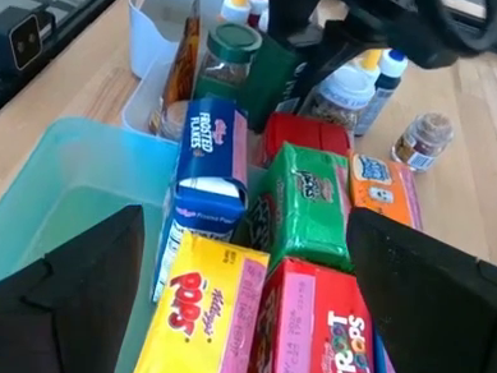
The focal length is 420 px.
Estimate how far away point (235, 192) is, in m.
0.205
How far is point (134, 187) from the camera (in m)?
0.337
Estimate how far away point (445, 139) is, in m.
0.410
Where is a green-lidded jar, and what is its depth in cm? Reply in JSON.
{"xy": [234, 40], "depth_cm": 33.3}
